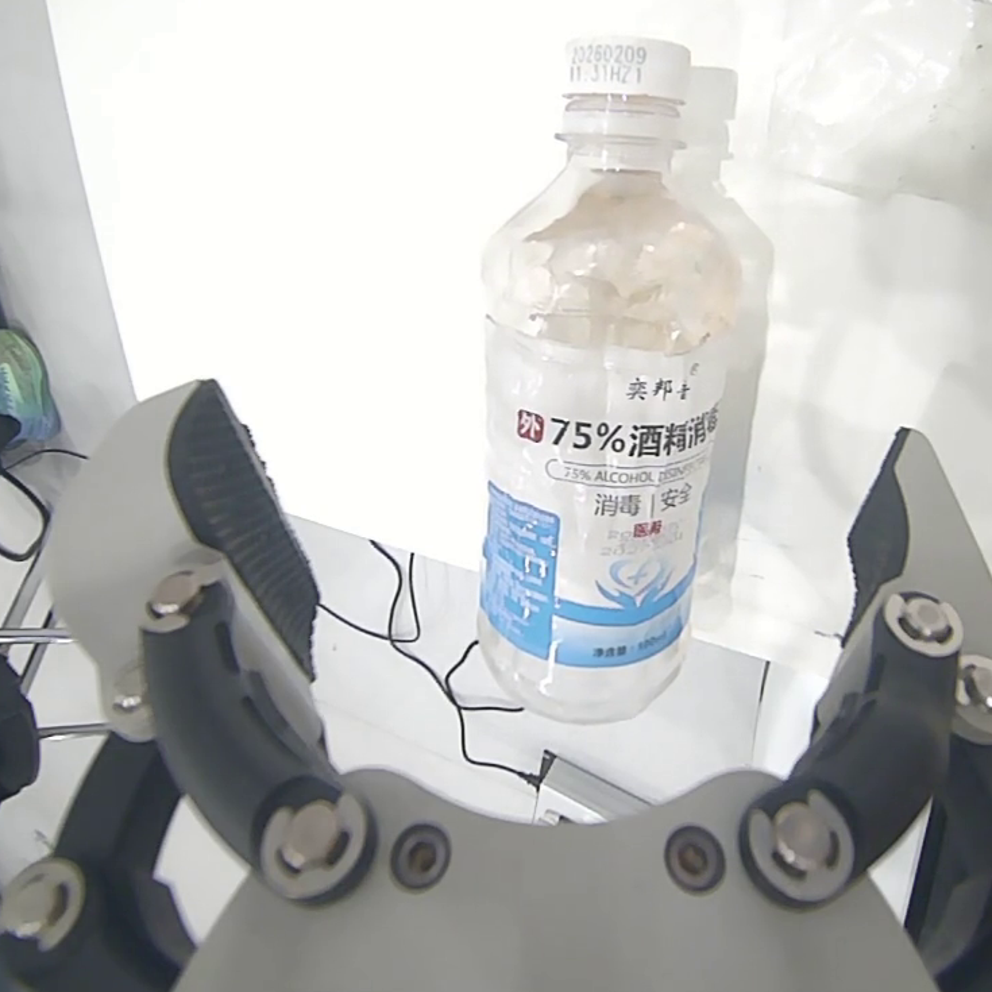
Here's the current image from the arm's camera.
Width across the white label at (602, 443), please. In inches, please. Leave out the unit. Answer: 2.2
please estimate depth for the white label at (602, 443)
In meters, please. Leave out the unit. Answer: 0.153
